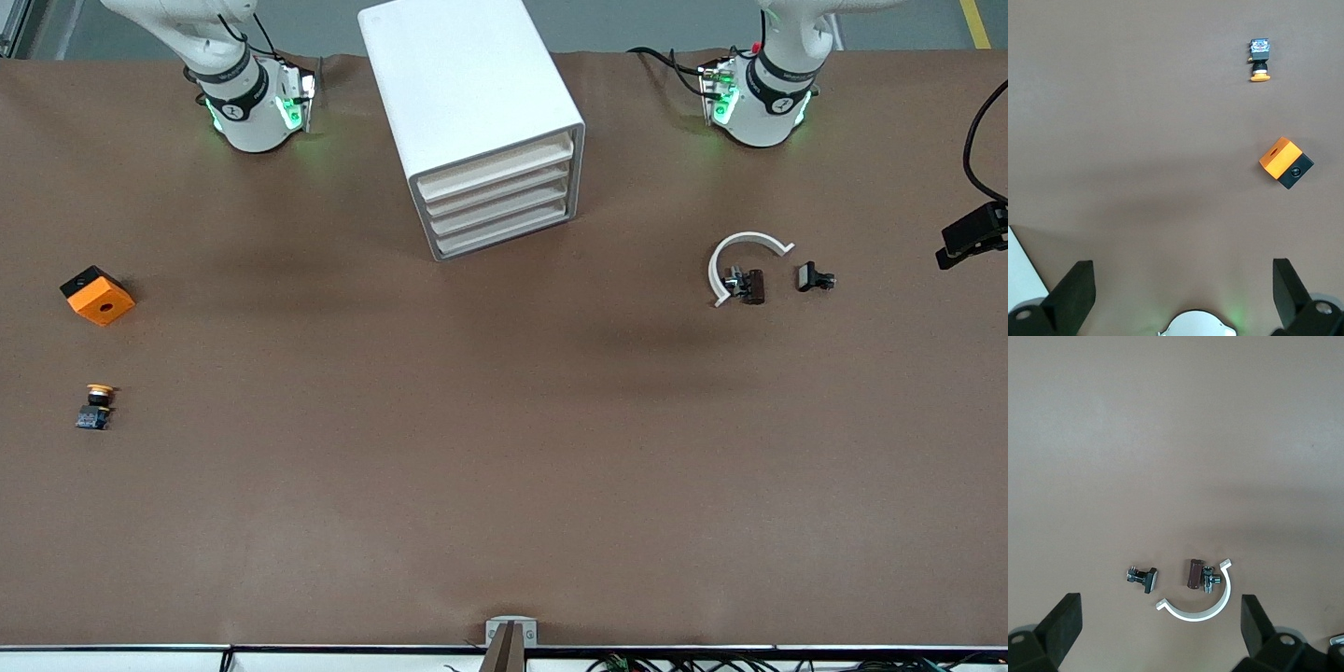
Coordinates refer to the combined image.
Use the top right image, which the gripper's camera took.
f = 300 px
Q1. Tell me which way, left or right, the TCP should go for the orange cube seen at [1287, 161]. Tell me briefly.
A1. Right, as far as I can tell.

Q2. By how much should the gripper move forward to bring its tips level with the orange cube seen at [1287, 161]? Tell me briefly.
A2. That'd be 41.1 cm.

